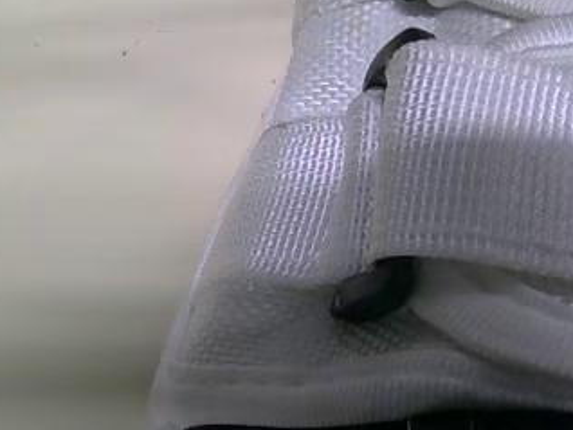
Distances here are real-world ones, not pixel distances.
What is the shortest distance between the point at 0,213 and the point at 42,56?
0.047m

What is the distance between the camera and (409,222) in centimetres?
6.6

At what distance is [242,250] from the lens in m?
0.077

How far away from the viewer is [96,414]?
0.466 feet

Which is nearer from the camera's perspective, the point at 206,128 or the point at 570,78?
the point at 570,78

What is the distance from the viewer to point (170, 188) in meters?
0.177

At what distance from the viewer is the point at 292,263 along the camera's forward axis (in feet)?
0.240

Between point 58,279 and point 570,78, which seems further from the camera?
point 58,279

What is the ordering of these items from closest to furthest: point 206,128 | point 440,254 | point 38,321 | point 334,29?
point 440,254, point 334,29, point 38,321, point 206,128

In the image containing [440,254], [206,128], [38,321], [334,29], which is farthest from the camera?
[206,128]

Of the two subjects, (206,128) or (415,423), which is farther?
(206,128)

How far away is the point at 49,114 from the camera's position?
17.9 cm

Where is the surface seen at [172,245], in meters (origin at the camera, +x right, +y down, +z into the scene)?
(-0.026, 0.007, 0.168)

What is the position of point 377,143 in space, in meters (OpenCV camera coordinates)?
(0.009, -0.007, 0.074)

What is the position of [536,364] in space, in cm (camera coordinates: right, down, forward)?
(2.4, 1.5, 6.5)

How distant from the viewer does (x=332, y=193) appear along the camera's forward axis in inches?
2.94

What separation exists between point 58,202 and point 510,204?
124 millimetres

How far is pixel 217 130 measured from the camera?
7.55 inches

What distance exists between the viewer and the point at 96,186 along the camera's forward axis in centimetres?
17.1

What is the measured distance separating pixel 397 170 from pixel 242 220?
2.0 cm

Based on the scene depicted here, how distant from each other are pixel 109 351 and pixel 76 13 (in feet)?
0.317

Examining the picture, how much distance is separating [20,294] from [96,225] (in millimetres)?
23
